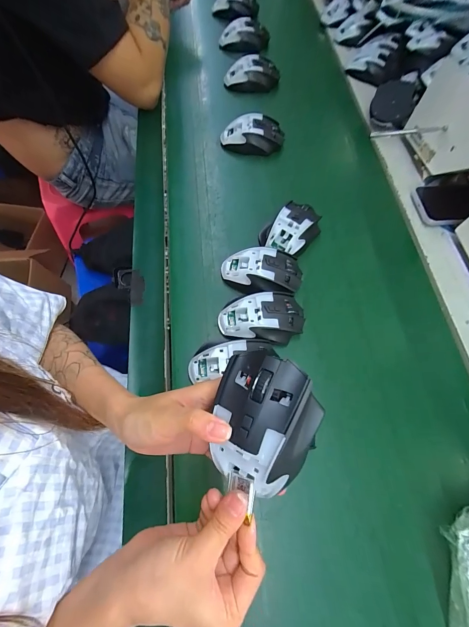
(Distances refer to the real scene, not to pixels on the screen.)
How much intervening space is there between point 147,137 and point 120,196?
26.1 centimetres

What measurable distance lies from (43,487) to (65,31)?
665 mm

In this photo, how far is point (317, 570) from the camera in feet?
1.10

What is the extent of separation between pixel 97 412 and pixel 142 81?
578mm

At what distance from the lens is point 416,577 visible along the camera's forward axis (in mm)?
343

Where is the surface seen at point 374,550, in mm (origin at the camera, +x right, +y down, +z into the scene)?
(150, 262, 352)

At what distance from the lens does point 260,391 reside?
20.2 cm

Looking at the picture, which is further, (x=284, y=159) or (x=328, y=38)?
(x=328, y=38)

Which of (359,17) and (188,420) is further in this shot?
(359,17)

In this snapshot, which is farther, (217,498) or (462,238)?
(462,238)

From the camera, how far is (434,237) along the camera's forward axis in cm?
52.6

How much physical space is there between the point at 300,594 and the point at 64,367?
349 mm

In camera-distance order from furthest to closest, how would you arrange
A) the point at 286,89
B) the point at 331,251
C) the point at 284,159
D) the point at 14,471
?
the point at 286,89
the point at 284,159
the point at 331,251
the point at 14,471

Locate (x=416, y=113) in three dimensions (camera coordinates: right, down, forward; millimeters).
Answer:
(318, -359, 577)

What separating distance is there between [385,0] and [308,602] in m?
0.78

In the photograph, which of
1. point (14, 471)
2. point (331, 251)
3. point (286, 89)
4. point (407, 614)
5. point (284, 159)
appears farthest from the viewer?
point (286, 89)

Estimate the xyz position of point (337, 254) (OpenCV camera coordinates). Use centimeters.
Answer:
(15.8, -9.5, 50.3)

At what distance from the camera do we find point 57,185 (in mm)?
754

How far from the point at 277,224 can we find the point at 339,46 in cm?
56.5

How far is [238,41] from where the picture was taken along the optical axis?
73.1 centimetres

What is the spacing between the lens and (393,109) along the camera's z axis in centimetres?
61.0

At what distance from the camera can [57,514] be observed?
0.23 meters

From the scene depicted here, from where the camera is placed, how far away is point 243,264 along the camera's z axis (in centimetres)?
44.9
